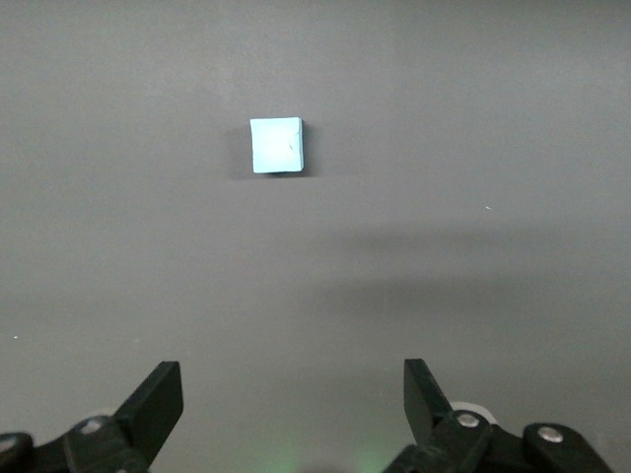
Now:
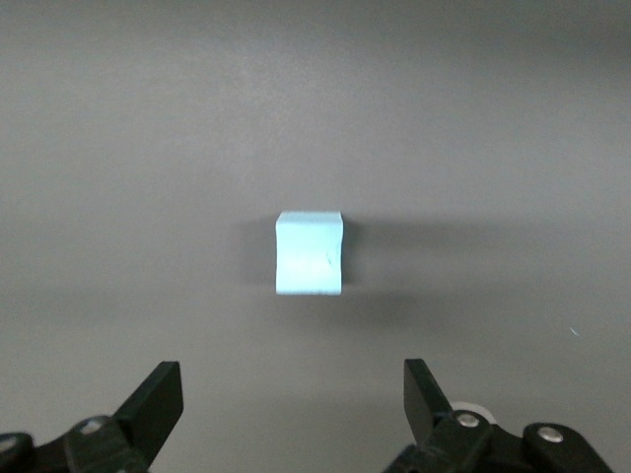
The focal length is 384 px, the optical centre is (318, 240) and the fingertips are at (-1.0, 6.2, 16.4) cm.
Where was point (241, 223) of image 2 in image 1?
[224, 131]
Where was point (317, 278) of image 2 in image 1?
[282, 160]
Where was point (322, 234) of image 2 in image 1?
[285, 127]
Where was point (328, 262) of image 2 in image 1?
[290, 147]
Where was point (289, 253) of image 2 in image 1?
[261, 143]
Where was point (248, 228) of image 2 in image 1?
[230, 135]
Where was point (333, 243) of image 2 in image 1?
[293, 133]
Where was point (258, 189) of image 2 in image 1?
[237, 104]
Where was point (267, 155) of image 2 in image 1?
[242, 76]
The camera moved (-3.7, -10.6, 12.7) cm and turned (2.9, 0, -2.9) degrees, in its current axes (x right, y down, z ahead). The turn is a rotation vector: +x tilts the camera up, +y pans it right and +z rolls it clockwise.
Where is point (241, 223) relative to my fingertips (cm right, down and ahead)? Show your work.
Match in image 1: (224, 131)
Lens distortion: small
With the camera's turn undone = (224, 131) rotated by (-2.9, 0, 2.9) degrees = (230, 147)
Shift in y = 147 - 223 = -76 px
Pixels from centre = 147 - 240 = -93 px
Depth = (focal length × move down - pixels from centre × move ahead) / shift = (384 × (-10.6) - (-93) × 12.7) / (-76) = (-4070.4 - (-1181.1)) / (-76) = -2889.3 / (-76) = 38.0 cm
Right of the camera = (x - centre x) × depth / focal length = (241 - 318) × 38.0 / 384 = -7.6 cm
Down from the camera = (y - centre y) × depth / focal length = (223 - 240) × 38.0 / 384 = -1.7 cm
From the fingertips = (right, down, depth) - fingertips = (-7.6, -1.7, 38.0) - (-1.0, 6.2, 16.4) = (-6.6, -7.9, 21.6) cm
Would closing now pinch that exact spot? no
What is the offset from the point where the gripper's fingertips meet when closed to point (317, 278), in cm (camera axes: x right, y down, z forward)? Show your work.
Match in image 1: (282, 160)
Lens distortion: small
With the camera's turn undone = (282, 160) rotated by (-2.9, 0, 2.9) degrees = (286, 178)
Shift in y = 178 - 278 = -100 px
Pixels from centre = 178 - 240 = -62 px
Depth = (focal length × move down - pixels from centre × move ahead) / shift = (384 × (-10.6) - (-62) × 12.7) / (-100) = (-4070.4 - (-787.4)) / (-100) = -3283 / (-100) = 32.8 cm
Right of the camera = (x - centre x) × depth / focal length = (317 - 318) × 32.8 / 384 = -0.1 cm
Down from the camera = (y - centre y) × depth / focal length = (278 - 240) × 32.8 / 384 = 3.2 cm
From the fingertips = (right, down, depth) - fingertips = (-0.1, 3.2, 32.8) - (-1.0, 6.2, 16.4) = (0.9, -3.0, 16.4) cm
Would closing now pinch that exact spot? no
